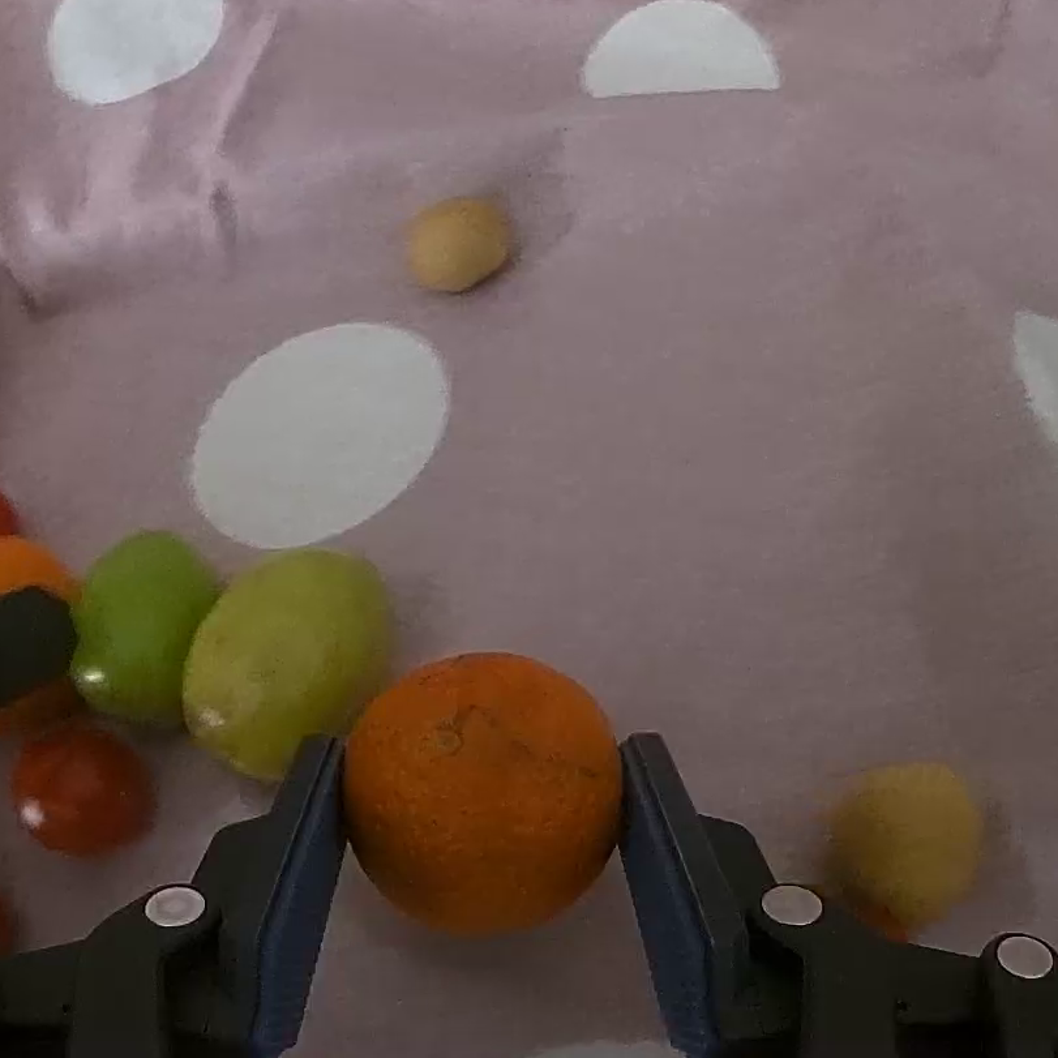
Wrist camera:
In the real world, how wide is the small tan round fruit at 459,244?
30mm
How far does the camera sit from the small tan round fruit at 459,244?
201mm
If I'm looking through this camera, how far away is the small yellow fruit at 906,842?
105mm
